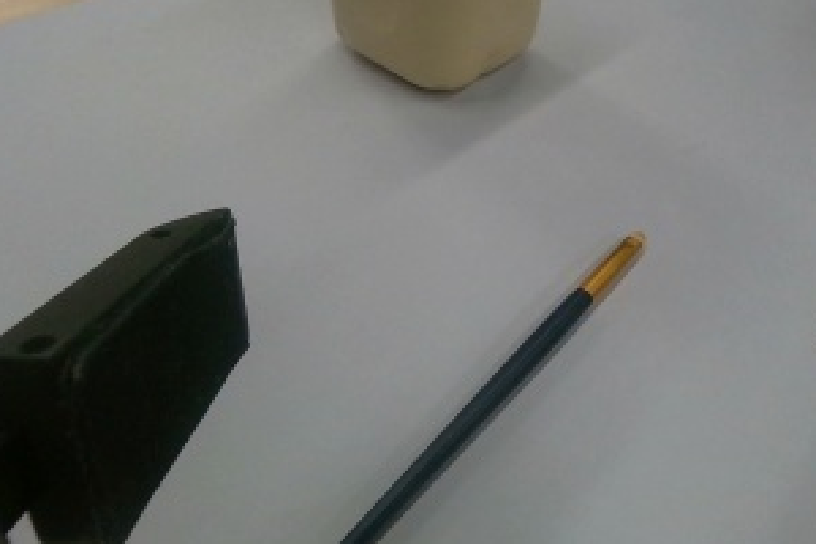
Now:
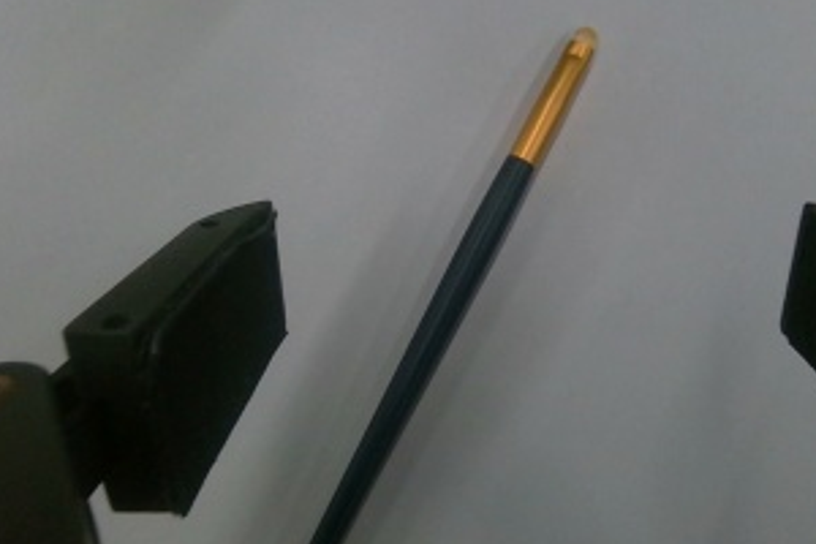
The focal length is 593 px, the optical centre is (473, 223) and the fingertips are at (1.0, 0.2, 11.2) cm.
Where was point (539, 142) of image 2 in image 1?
[599, 285]
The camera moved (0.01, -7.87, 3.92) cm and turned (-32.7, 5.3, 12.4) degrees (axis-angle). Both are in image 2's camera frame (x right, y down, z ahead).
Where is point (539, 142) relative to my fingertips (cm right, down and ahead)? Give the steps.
In image 1: (599, 285)
Lens distortion: small
With the camera's turn undone = (599, 285) rotated by (32.7, -5.3, -12.4) degrees = (525, -98)
Disparity in y = -98 − 142 = -240 px
Pixels from centre = -98 − 223 = -321 px
Depth = (focal length × move down − pixels from centre × move ahead) ÷ disparity = (593 × (-7.87) − (-321) × 3.92) ÷ (-240) = (-4666.91 − (-1258.32)) ÷ (-240) = -3408.59 ÷ (-240) = 14.2 cm
Right of the camera = (x − centre x) × depth ÷ focal length = (539 − 473) × 14.2 ÷ 593 = 1.6 cm
Down from the camera = (y − centre y) × depth ÷ focal length = (142 − 223) × 14.2 ÷ 593 = -1.9 cm
Offset = (right, down, depth) − fingertips = (1.6, -1.9, 14.2) − (1.0, 0.2, 11.2) = (0.6, -2.1, 3.0) cm
Would the fingertips close on that exact spot? no
